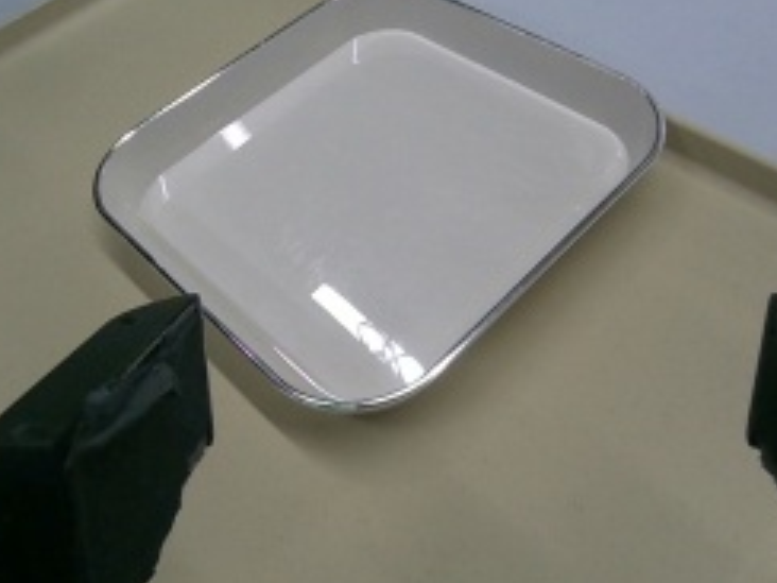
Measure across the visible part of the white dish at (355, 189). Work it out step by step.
Physical size ≈ 15.2 cm
Opposite edges: (214, 320), (512, 28)
Size in the image = sqrt((512 - 214)^2 + (320 - 28)^2) = 417 px
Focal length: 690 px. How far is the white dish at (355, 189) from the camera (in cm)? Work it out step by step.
Distance from the camera = focal length * physical size / size in the image = 690 * 15.2 / 417 = 25.2 cm
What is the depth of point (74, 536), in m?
0.065
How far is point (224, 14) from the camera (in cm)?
31.5
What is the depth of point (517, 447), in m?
0.181
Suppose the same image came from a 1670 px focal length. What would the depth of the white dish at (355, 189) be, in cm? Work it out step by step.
Distance from the camera = focal length * physical size / size in the image = 1670 * 15.2 / 417 = 60.9 cm
